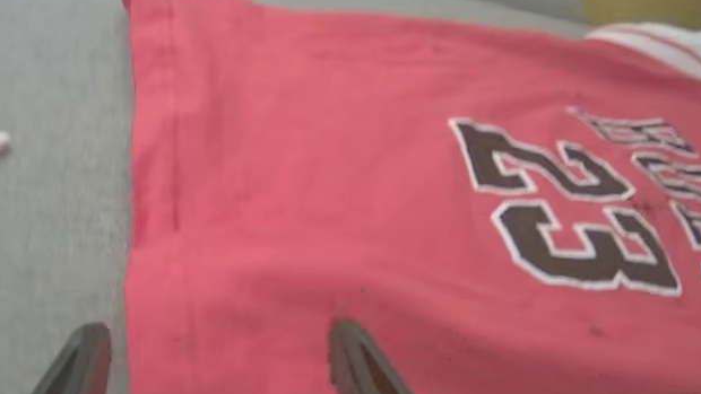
Comparing point x=3, y=204 and point x=312, y=7, the smaller distance from the camera belongs to point x=3, y=204.
Along the camera's viewing axis, point x=569, y=362 is 16.8 cm out.
Seen from the camera, of point x=600, y=127 and point x=199, y=81 the further one is point x=600, y=127.
The camera depth at point x=13, y=110 is 19.5 cm.
Point x=52, y=172 sits 18.0 cm from the camera.
